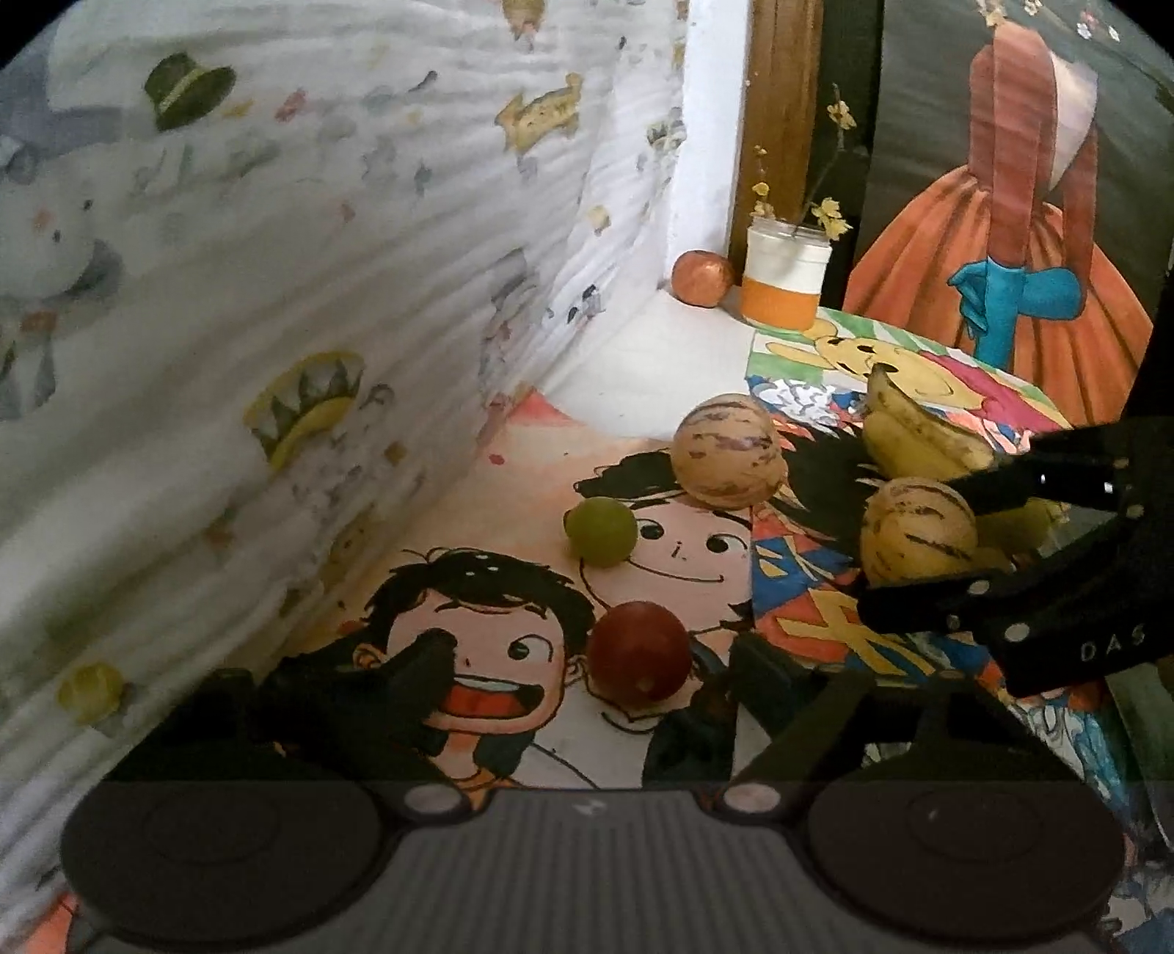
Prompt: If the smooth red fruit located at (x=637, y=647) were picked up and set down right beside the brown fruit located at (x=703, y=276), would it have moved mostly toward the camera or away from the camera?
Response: away from the camera

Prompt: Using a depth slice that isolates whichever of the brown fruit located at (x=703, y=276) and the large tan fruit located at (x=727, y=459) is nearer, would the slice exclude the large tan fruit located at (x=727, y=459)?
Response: no

